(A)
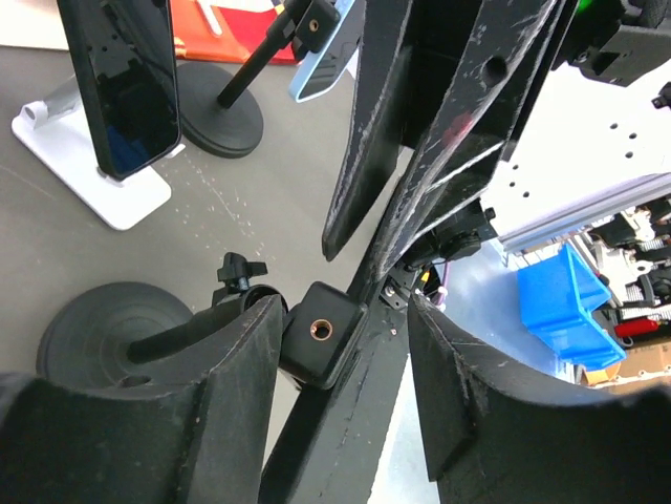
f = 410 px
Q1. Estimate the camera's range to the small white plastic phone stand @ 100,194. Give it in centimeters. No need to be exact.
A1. 32

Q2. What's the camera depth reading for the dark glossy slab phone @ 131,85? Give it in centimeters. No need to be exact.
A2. 26

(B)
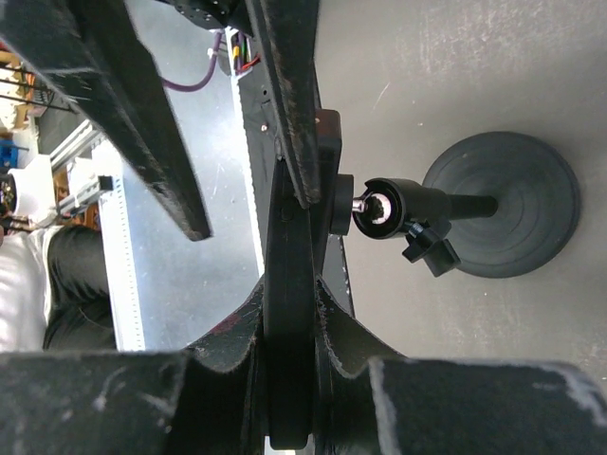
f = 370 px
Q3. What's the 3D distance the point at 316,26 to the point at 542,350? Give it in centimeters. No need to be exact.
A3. 30

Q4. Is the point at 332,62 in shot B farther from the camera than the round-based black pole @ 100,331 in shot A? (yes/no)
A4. yes

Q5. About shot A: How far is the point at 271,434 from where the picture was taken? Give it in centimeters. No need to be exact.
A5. 36

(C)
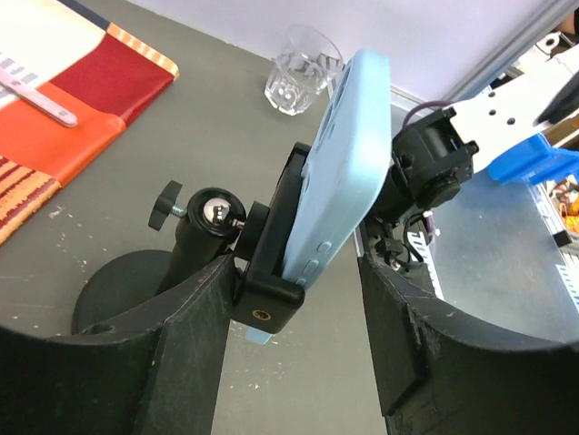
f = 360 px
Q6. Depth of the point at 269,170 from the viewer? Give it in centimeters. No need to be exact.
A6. 43

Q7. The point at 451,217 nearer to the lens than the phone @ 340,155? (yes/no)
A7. no

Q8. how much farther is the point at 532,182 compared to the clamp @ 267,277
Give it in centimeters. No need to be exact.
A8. 64

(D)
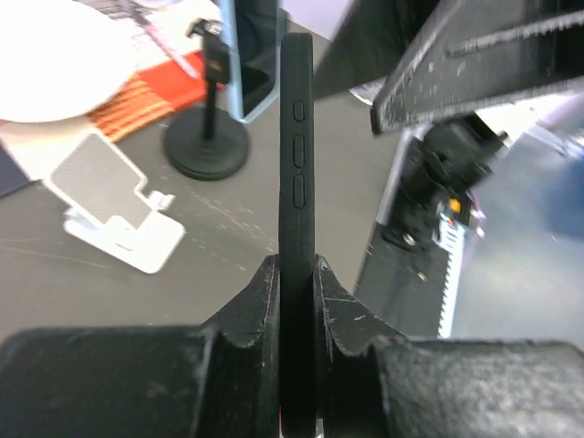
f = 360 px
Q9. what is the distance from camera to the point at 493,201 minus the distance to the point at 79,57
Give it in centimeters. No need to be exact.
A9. 11

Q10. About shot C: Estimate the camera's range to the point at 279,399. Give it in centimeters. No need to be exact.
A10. 30

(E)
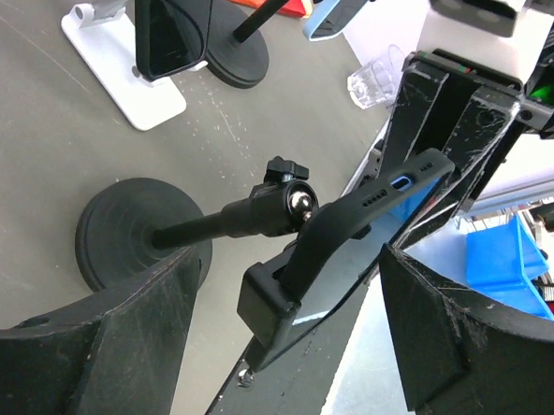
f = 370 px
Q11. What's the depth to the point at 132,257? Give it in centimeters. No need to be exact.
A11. 28

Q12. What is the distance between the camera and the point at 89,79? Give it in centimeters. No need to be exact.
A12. 31

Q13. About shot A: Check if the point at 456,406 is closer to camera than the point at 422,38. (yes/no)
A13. yes

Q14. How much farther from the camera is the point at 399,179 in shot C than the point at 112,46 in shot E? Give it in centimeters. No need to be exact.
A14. 9

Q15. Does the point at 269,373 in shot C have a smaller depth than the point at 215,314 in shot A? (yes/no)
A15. no

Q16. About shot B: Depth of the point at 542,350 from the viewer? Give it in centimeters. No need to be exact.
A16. 28

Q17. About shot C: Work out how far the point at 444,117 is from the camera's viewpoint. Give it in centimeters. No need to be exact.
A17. 36

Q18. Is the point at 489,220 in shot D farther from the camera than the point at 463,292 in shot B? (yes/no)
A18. yes

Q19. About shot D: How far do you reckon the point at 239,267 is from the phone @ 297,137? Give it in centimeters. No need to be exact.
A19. 31

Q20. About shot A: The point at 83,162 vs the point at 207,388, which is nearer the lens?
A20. point at 207,388

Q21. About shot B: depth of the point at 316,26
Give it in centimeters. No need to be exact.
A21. 7

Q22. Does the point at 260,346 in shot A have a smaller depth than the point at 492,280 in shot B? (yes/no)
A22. yes

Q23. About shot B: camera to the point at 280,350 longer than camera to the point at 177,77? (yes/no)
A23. no

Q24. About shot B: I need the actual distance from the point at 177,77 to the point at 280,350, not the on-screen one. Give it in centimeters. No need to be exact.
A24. 58

